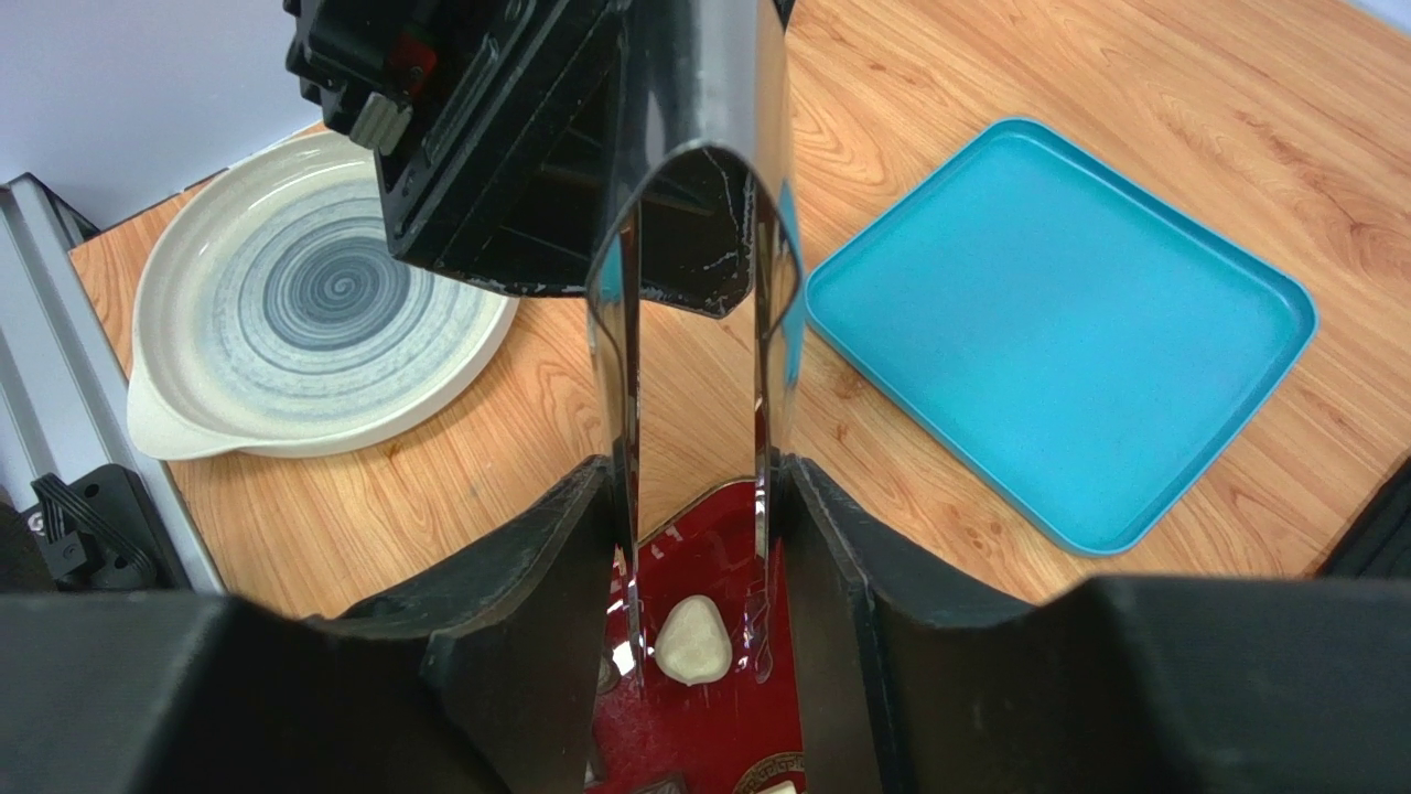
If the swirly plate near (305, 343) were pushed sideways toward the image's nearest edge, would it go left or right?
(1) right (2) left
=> (2) left
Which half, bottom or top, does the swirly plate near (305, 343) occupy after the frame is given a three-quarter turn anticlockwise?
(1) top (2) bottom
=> (1) top
